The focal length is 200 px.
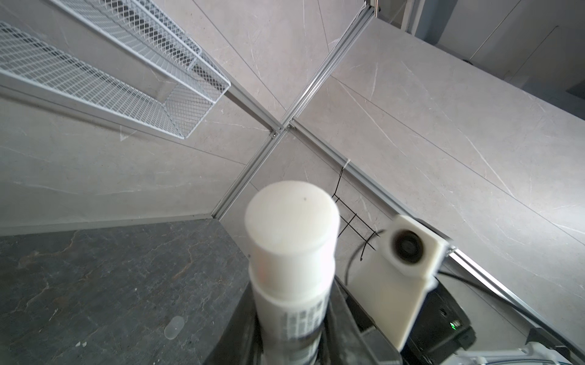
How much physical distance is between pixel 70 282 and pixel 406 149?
0.85 metres

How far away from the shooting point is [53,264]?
13.67 inches

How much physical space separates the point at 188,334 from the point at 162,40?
1.695 feet

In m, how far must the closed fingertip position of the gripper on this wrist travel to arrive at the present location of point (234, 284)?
0.59

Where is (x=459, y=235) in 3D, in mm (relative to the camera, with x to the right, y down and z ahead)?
(480, 170, 586)

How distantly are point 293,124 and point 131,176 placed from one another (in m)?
0.52

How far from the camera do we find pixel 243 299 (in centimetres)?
8.1

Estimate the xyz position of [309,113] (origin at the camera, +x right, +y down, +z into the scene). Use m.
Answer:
(0.068, -0.215, 0.796)

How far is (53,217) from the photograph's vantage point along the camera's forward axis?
1.317 ft

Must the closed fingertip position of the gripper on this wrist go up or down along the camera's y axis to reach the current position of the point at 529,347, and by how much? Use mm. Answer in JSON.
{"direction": "down", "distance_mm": 177}

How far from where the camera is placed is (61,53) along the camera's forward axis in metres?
0.28

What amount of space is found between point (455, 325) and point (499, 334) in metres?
0.59

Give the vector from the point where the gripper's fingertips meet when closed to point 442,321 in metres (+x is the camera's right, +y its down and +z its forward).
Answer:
(0.133, 0.072, 0.085)

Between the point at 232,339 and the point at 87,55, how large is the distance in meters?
0.43

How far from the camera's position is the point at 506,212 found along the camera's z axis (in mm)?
557

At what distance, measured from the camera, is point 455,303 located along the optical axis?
7.17 inches

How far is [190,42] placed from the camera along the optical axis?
1.232ft

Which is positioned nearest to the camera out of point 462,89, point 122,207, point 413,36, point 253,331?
point 253,331

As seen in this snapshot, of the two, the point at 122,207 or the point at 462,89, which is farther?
the point at 462,89

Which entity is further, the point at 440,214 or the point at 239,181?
the point at 239,181

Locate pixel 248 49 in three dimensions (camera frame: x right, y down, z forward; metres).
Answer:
(-0.108, -0.282, 0.500)

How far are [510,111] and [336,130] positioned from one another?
494mm

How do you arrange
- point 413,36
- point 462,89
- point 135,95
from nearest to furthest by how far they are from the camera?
point 135,95 < point 462,89 < point 413,36

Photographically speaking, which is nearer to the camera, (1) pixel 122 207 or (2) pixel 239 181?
(1) pixel 122 207

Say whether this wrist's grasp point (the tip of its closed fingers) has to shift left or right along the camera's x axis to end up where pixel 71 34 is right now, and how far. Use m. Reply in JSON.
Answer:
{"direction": "left", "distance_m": 0.307}

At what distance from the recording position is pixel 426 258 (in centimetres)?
13.5

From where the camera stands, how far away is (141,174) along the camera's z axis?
1.612 feet
